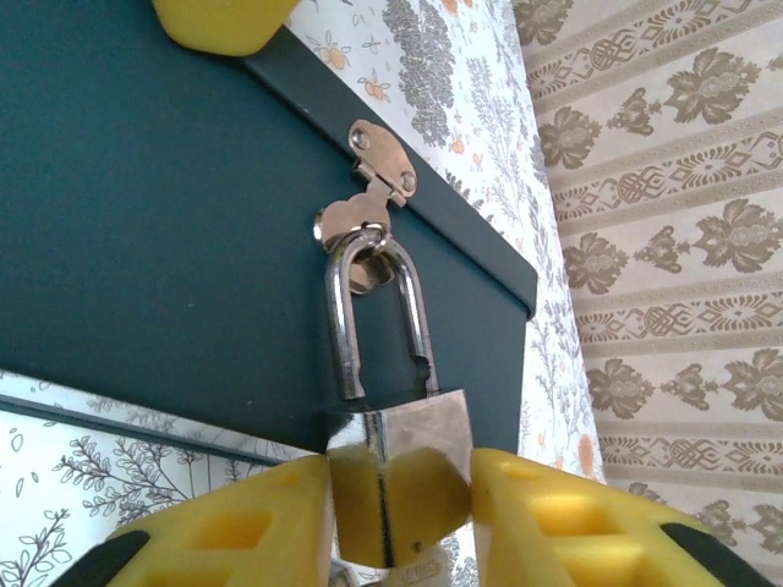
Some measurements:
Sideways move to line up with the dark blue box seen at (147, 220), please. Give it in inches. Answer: left by 1.5
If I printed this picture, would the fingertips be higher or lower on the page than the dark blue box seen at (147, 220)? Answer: lower
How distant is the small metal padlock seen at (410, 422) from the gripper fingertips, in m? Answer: 0.017
